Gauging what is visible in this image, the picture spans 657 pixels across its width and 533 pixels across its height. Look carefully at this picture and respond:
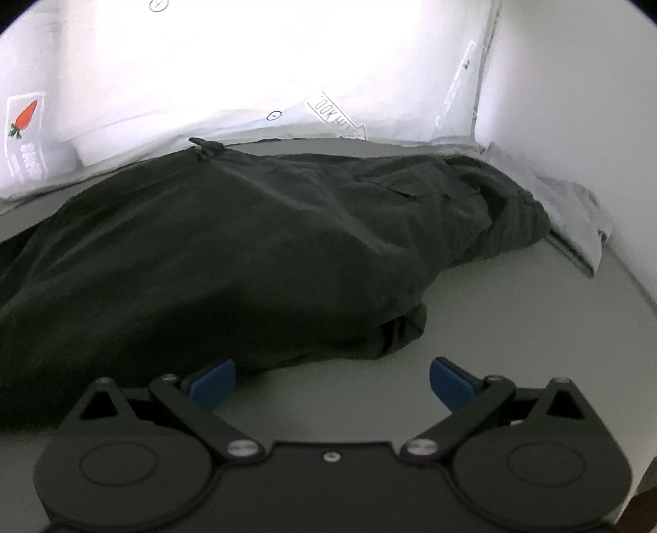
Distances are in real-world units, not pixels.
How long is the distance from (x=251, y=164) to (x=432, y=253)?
21.2cm

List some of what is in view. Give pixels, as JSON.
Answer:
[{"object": "white wall", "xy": [575, 103]}]

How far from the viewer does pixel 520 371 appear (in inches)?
8.74

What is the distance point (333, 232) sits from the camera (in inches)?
8.58

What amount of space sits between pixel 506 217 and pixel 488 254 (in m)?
0.051

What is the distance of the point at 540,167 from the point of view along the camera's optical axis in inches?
21.42

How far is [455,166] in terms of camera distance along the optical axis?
376 millimetres

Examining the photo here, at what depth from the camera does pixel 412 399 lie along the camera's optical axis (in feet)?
0.647

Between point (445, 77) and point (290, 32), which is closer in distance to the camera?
point (290, 32)

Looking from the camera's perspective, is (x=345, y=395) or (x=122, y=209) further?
(x=122, y=209)

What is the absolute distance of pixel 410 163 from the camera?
1.210 ft

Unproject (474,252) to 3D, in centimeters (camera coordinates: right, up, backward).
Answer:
(15.0, 2.7, -30.7)

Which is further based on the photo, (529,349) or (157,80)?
(157,80)

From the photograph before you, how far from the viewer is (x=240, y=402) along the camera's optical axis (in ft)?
0.594

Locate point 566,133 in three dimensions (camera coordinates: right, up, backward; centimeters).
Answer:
(49.5, 31.0, -45.4)

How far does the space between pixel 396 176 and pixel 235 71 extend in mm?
317

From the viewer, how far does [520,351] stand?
238 mm

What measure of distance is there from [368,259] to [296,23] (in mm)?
424
